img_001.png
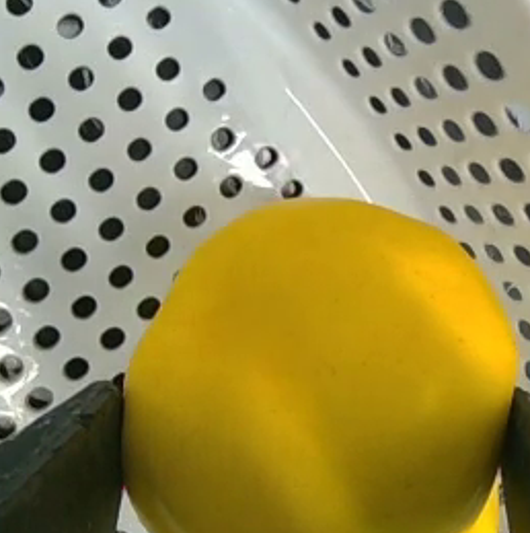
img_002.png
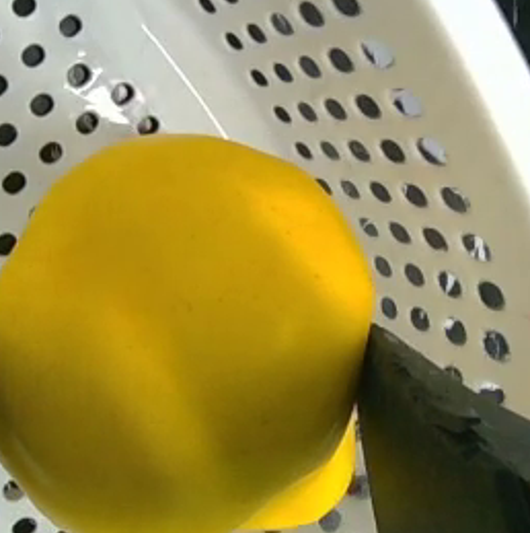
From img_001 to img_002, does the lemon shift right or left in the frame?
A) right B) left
B
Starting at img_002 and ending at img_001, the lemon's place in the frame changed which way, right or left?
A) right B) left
A
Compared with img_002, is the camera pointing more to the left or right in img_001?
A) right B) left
B
